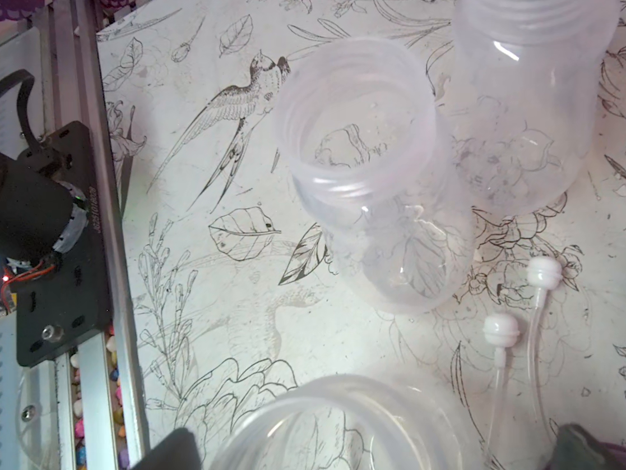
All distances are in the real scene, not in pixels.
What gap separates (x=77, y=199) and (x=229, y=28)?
0.199 m

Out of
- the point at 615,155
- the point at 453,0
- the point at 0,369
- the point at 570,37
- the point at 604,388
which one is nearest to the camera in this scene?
the point at 570,37

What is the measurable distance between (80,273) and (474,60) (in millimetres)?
311

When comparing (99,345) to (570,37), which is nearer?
(570,37)

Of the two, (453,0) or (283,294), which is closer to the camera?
(283,294)

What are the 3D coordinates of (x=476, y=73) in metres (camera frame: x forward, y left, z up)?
(0.145, -0.067, 0.061)

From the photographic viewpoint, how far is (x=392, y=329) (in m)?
0.225

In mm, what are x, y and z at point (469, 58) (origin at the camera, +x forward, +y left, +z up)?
(142, -63, 66)

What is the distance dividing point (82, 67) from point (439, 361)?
0.454m

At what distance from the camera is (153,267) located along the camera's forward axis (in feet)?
1.020

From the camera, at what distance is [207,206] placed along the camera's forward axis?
12.36 inches

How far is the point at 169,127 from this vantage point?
1.194ft

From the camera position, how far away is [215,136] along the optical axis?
339mm

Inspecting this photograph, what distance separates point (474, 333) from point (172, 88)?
1.107ft

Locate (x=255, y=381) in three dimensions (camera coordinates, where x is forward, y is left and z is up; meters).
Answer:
(0.247, 0.033, -0.085)

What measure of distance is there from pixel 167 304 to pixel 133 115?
0.619 ft

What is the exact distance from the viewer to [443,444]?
19.2cm

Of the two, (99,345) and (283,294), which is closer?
(283,294)

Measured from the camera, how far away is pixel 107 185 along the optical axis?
14.26 inches

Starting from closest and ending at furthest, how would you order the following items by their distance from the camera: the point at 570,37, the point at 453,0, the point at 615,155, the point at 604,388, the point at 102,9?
the point at 570,37 → the point at 604,388 → the point at 615,155 → the point at 453,0 → the point at 102,9

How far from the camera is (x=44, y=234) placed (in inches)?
12.56

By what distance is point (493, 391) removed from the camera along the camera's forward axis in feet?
0.627

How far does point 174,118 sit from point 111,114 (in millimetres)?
77
